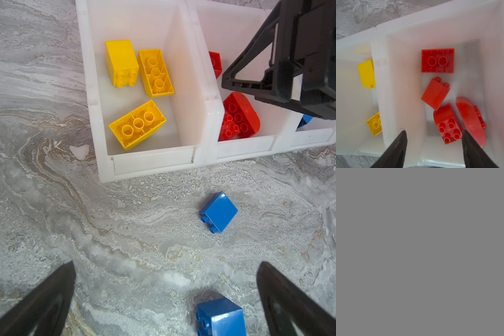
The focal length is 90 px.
Depth-wise, along the approach, the rounded red brick seen at (448, 126) lies in front of the fingers by 3.4 cm.
The lateral correction needed for the rounded red brick seen at (448, 126) is to the right.
